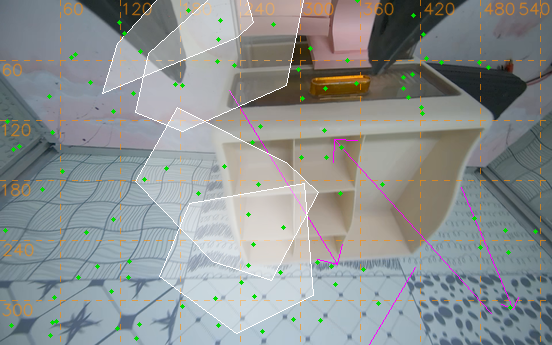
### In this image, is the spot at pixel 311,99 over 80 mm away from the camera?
Yes.

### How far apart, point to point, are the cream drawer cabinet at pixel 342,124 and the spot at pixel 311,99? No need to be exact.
About 39 mm.

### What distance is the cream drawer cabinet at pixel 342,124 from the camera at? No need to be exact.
About 133 mm.

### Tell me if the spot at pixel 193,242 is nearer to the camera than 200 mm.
No.

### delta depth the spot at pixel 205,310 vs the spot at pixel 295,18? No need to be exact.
About 148 mm.

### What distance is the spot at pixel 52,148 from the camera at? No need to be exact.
About 474 mm.

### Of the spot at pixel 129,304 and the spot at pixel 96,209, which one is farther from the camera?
The spot at pixel 96,209.

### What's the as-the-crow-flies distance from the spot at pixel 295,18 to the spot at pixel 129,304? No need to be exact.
About 425 mm.

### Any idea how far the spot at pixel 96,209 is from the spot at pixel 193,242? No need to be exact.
About 221 mm.

